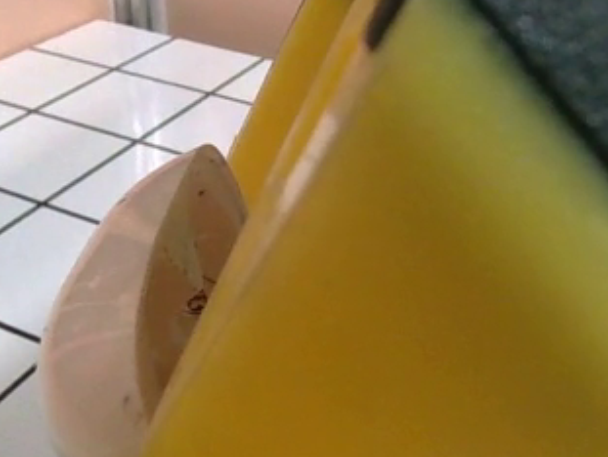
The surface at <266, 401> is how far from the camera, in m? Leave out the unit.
0.04
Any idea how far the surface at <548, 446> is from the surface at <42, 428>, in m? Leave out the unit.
0.35
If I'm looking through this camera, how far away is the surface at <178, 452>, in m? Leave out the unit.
0.05
